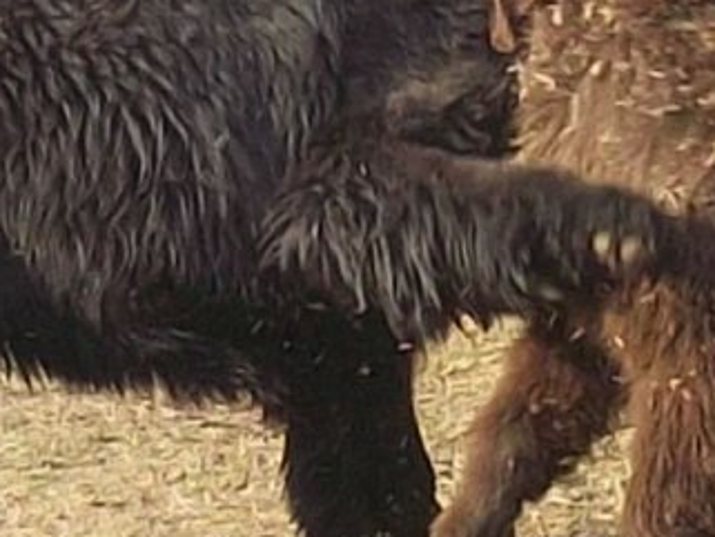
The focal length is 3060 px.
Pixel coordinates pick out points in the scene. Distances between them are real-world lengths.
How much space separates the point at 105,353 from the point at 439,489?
1420 millimetres

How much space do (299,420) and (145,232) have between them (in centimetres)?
65

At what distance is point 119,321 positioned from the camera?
6.27m

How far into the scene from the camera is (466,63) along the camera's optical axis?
20.4 ft

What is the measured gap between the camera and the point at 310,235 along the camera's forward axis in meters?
6.11

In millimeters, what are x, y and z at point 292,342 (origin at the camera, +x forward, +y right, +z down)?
(6422, -135, 154)

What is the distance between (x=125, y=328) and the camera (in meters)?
6.28

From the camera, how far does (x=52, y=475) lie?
25.7 feet

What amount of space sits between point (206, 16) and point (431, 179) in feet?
2.28

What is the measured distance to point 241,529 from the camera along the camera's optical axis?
289 inches

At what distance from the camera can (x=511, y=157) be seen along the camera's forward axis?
6108 millimetres

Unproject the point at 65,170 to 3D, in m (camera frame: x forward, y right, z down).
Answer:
(6.23, -0.59, -0.20)

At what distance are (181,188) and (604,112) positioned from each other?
2.94ft

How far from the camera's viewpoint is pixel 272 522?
736 cm

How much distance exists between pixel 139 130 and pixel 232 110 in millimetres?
195

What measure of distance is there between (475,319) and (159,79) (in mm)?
822

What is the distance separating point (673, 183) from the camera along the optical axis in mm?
5769

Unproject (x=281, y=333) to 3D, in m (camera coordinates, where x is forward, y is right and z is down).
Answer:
(6.37, -0.16, 0.13)
